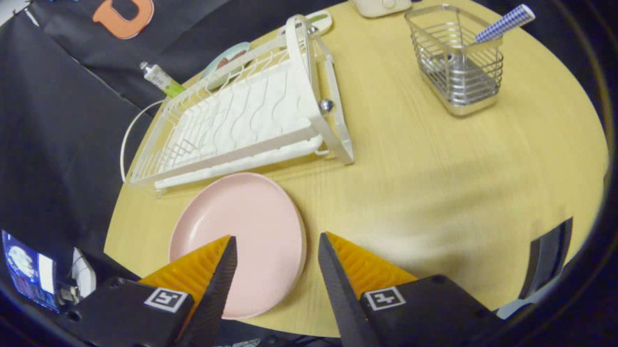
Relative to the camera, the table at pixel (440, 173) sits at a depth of 175 millimeters.
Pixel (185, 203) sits 321 millimeters from the camera.
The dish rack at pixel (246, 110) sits 367 millimeters from the camera.
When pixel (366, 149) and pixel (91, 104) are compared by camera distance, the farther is pixel (91, 104).
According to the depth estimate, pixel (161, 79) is 503 millimeters from the camera.
